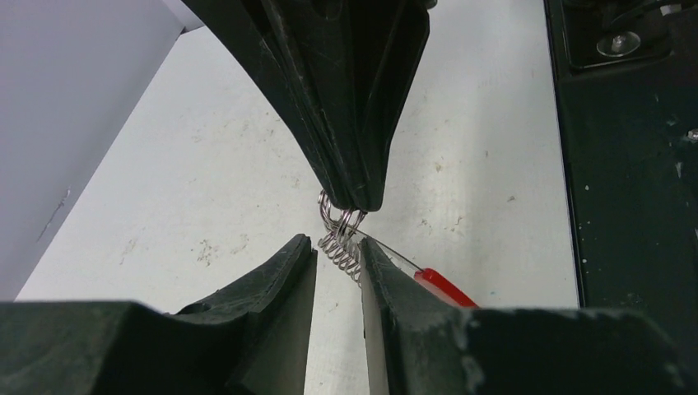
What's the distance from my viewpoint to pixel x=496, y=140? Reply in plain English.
Somewhere near 12.3 inches.

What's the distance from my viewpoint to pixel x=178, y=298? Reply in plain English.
Somewhere near 14.9 inches.

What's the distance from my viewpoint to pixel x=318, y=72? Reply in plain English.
Somewhere near 4.1 inches.

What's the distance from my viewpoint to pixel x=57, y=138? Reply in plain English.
Somewhere near 23.7 inches.

